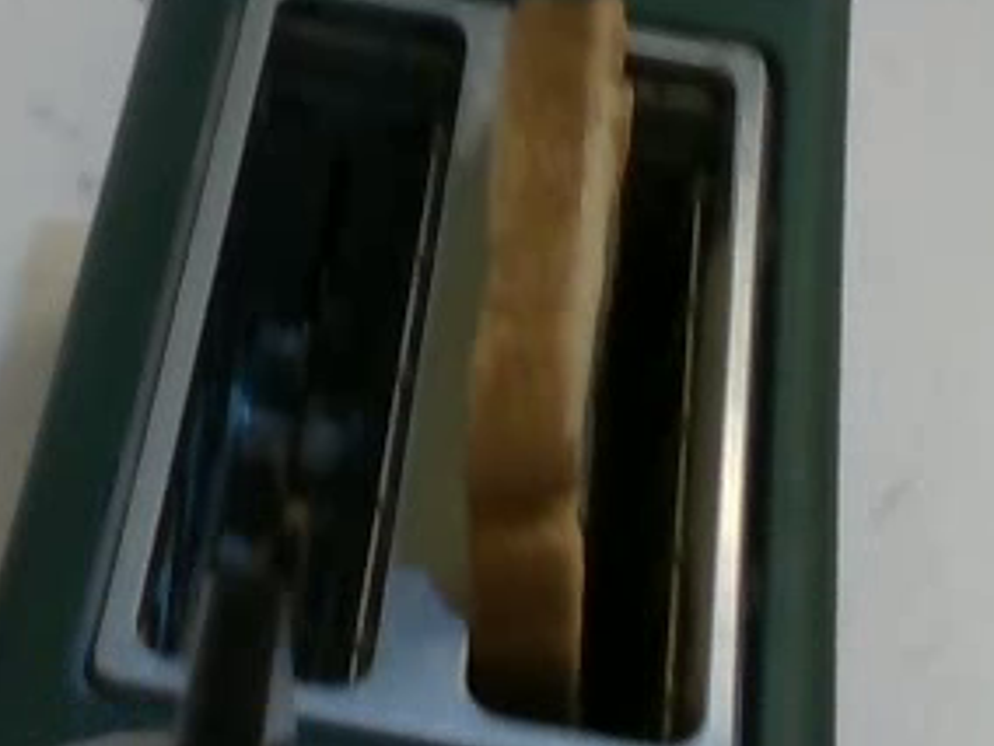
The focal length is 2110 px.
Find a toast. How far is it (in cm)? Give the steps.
Position in the image: (561, 106)
Edges: (473, 344), (595, 355)
Size in the image = sqrt((595 - 473)^2 + (355 - 344)^2) = 122 px
True size ≈ 1.6 cm
Distance = focal length * true size / size in the image = 2110 * 1.6 / 122 = 27.7 cm
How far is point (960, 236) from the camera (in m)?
0.562
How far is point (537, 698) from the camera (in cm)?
30.6
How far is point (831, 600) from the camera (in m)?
0.321
